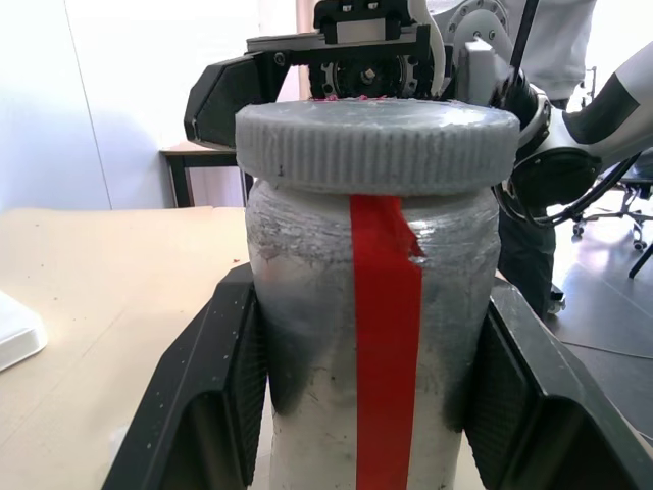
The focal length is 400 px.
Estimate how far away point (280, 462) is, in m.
0.086
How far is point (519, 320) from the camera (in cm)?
6.8
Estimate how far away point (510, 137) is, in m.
0.062
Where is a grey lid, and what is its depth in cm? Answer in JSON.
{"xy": [391, 147], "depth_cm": 5.6}
